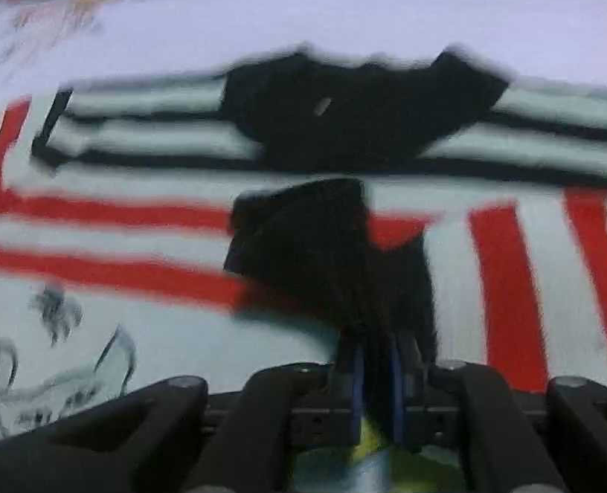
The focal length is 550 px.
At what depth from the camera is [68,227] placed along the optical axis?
247mm

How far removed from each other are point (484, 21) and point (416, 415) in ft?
1.081

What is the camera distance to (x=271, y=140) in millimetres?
271

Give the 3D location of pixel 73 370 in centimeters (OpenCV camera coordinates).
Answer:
(-8.5, 4.6, 18.6)

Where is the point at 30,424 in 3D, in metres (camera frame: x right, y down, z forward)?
(-0.098, 0.063, 0.170)

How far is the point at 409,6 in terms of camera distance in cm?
37.9

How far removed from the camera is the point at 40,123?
32.6cm

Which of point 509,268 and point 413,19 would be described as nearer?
point 509,268

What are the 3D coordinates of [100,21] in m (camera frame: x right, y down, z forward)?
(-0.198, -0.206, 0.464)

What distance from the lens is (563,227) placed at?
195 mm

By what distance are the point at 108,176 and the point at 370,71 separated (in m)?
0.157

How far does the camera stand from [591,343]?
155 millimetres

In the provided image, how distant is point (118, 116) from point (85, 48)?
0.147 metres

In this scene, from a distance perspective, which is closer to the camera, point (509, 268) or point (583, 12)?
point (509, 268)

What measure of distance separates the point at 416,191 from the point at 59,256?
161mm

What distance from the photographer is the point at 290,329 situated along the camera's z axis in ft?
0.575

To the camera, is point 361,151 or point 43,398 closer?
point 43,398

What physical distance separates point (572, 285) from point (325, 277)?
0.289 ft

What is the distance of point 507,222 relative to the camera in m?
0.202

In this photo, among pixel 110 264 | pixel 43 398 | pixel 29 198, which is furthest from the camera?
pixel 29 198

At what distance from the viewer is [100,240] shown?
237mm

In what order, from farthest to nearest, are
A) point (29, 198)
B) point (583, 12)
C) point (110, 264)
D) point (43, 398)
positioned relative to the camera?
point (583, 12), point (29, 198), point (110, 264), point (43, 398)

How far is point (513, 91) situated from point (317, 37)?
0.145 metres
